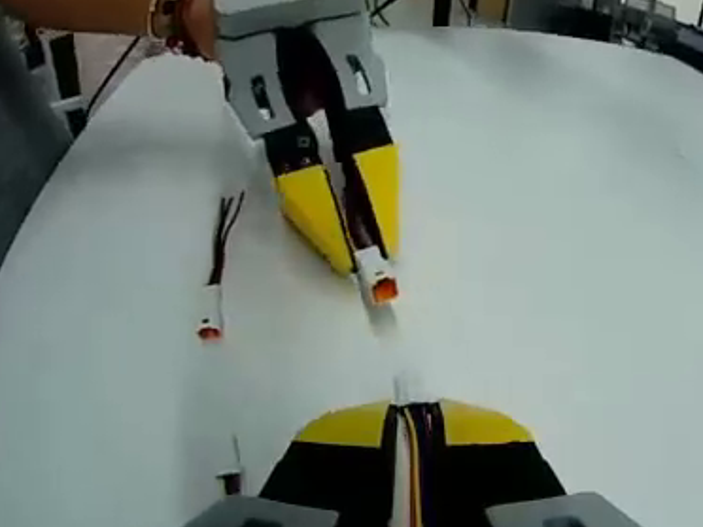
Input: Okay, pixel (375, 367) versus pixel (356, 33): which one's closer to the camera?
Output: pixel (375, 367)
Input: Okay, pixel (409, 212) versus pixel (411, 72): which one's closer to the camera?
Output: pixel (409, 212)
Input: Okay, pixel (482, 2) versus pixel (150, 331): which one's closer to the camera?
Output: pixel (150, 331)
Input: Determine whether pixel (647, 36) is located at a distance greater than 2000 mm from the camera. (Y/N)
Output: Y.
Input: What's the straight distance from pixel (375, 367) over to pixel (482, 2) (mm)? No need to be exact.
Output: 4492
